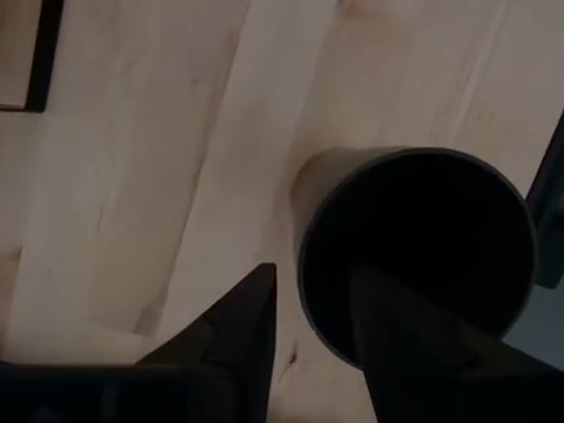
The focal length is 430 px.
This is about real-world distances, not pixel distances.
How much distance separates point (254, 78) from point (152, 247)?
0.393 ft

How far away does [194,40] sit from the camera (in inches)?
9.52

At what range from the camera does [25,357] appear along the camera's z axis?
0.269 metres

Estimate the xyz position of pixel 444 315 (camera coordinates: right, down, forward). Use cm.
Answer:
(2.9, 1.8, 7.6)

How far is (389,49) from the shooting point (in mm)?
253

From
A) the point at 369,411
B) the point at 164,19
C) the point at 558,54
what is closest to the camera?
the point at 164,19

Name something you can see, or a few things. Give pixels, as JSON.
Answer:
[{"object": "black cup", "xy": [418, 257]}]

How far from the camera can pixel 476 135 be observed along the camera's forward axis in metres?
0.268

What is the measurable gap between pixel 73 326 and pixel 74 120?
0.129 m

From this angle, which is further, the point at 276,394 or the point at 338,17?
the point at 276,394

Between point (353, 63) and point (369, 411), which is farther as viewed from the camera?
point (369, 411)

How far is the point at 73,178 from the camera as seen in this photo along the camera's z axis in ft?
0.822

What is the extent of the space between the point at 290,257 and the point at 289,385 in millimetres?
92

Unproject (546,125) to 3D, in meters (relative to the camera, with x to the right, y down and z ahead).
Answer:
(0.167, -0.054, 0.271)

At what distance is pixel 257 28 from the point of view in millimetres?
244

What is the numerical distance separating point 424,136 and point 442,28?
0.064 meters

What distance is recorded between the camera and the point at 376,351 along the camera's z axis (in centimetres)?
8.6

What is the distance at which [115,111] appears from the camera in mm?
245
